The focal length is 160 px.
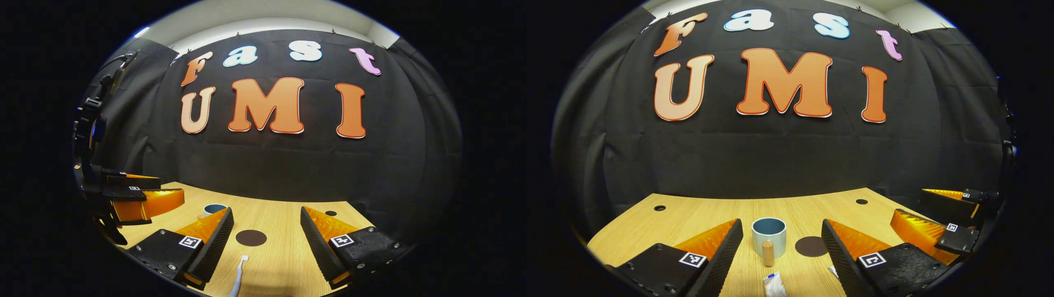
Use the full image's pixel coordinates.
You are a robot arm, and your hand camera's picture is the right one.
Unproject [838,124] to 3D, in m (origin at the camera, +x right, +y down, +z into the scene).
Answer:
(0.201, -0.110, 0.619)

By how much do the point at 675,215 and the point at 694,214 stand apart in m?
0.079

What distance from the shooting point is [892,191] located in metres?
0.727

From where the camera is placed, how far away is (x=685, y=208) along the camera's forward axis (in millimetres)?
460

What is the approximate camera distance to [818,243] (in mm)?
353

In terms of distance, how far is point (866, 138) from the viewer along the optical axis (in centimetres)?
64.5

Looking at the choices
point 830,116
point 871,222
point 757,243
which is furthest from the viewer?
point 830,116

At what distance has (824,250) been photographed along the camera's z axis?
321 millimetres

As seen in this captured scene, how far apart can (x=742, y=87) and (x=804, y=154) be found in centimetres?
38.2

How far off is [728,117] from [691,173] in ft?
0.983

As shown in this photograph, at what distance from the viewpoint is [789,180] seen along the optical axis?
0.617 m

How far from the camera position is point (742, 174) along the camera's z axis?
0.581 m

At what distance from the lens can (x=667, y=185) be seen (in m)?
0.520

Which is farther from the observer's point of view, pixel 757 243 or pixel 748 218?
pixel 748 218

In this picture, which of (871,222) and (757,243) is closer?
(757,243)

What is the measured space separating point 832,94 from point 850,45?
34.8cm

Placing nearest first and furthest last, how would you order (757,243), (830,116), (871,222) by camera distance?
(757,243)
(871,222)
(830,116)

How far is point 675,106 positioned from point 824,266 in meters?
0.774

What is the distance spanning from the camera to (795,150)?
1.978 ft

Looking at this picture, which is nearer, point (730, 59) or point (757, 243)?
point (757, 243)

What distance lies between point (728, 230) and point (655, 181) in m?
0.702

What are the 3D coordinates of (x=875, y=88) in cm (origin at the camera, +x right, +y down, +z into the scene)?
(40.9, -32.2, 61.5)

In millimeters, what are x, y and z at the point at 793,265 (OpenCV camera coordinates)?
(14, 309, 264)
